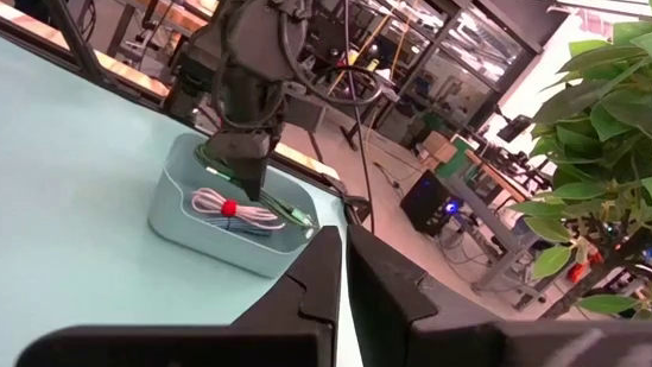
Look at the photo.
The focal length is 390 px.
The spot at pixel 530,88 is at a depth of 473.8 cm.
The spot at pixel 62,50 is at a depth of 59.2 cm.
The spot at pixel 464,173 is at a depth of 380.6 cm.
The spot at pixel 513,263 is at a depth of 310.2 cm.
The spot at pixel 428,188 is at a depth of 357.7 cm.
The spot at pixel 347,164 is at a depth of 382.9 cm.
